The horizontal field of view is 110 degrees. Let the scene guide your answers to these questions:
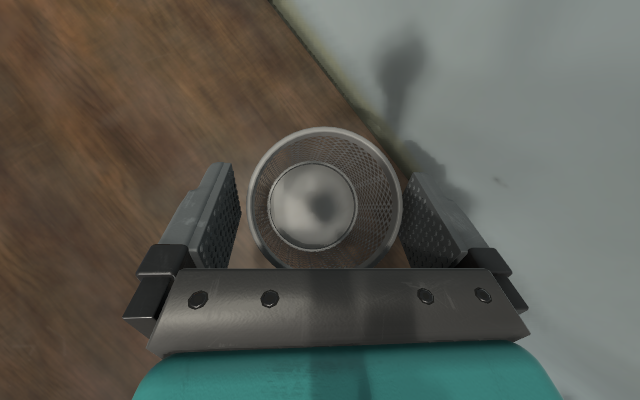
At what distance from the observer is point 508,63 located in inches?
3.94

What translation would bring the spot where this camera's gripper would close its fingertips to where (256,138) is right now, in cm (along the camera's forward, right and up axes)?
(7.9, -6.0, 5.4)

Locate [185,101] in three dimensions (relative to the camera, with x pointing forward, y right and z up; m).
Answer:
(0.205, -0.121, 0.089)

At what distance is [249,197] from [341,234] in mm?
120

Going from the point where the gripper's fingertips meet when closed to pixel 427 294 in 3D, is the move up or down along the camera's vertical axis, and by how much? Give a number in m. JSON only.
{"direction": "down", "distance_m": 0.030}

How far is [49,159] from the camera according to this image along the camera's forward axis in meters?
0.191

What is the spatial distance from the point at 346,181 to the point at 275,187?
6.6 centimetres

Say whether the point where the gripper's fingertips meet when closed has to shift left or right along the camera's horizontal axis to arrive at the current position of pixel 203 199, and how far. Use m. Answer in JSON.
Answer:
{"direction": "left", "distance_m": 0.048}

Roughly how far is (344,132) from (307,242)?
0.120 metres

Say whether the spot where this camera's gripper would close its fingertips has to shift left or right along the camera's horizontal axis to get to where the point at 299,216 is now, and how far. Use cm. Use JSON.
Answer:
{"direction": "left", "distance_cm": 2.0}

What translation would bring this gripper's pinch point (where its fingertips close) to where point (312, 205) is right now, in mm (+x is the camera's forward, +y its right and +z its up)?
(80, -8, -9)

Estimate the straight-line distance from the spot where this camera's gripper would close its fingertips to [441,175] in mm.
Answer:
119

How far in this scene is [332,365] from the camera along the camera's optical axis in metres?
0.050

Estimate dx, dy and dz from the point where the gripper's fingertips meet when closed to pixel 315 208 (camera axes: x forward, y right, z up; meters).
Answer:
(0.080, -0.006, -0.011)

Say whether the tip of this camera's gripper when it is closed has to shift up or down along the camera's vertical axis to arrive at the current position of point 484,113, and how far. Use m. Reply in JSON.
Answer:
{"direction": "up", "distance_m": 0.044}

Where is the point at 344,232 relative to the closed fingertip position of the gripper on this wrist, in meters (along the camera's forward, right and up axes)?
(0.082, 0.022, -0.034)

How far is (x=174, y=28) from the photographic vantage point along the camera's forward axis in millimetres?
206

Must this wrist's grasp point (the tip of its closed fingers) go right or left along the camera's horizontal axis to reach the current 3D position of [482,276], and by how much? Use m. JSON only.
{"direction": "right", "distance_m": 0.049}

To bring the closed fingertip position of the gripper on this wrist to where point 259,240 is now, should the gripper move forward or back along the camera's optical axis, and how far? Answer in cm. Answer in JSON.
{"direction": "back", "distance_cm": 1.9}

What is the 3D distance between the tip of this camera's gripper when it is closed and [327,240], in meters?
0.090
